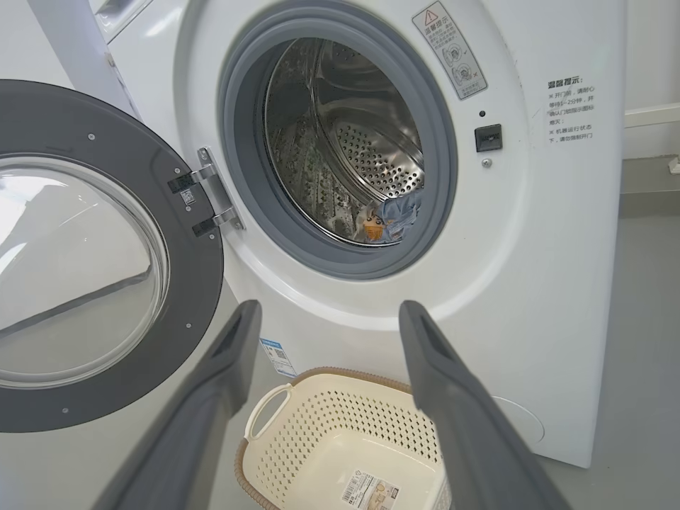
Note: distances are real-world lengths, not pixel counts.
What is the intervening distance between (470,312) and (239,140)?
1.127 feet

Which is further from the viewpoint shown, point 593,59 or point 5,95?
point 5,95

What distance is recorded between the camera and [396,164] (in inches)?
25.27

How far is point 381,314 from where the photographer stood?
0.479m

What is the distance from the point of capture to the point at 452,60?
0.273 m

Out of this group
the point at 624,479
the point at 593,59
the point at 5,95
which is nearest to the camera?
the point at 593,59

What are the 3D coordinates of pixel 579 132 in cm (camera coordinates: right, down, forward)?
(16.7, -8.6, 24.9)

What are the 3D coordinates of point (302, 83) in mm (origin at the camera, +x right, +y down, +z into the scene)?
(-67, -302, 608)

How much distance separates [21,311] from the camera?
0.358 meters

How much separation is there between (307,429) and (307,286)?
0.801ft

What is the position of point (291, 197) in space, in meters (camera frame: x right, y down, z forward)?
(-0.075, -0.088, 0.536)

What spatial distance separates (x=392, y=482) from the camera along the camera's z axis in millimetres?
518

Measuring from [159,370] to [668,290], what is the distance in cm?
87.0

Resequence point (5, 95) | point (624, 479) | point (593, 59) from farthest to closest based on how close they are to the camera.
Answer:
point (624, 479), point (5, 95), point (593, 59)

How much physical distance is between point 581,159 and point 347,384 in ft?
1.373

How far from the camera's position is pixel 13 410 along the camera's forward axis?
1.195 ft

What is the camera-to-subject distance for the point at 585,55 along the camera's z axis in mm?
224

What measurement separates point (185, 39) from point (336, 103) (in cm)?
32.8

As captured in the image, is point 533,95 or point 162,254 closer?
point 533,95

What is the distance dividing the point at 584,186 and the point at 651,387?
17.18 inches

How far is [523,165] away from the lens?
0.944ft

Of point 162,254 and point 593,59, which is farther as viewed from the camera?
point 162,254

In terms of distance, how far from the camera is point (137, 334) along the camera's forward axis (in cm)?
44.3
